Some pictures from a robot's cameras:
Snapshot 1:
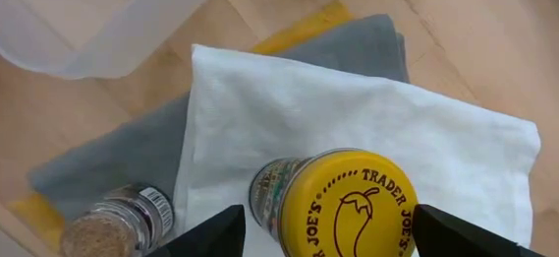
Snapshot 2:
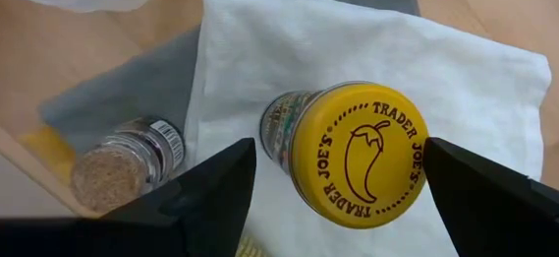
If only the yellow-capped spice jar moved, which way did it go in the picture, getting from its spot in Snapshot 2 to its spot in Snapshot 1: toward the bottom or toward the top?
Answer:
toward the bottom
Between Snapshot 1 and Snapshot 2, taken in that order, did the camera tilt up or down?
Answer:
down
